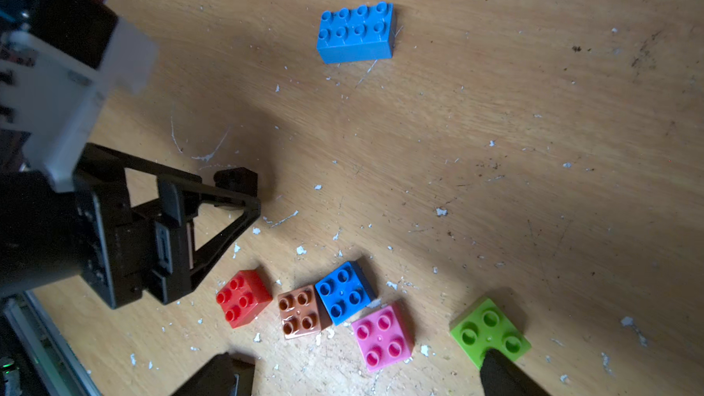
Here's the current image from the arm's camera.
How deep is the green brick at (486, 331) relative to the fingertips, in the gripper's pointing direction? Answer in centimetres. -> around 4.7 centimetres
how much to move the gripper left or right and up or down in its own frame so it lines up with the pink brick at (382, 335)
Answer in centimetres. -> right 2.0 centimetres; down 5.5 centimetres
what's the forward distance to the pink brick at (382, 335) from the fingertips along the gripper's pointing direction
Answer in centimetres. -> around 5.9 centimetres
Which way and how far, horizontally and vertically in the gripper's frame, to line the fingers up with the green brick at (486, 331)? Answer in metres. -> right 0.079 metres; down 0.037 metres
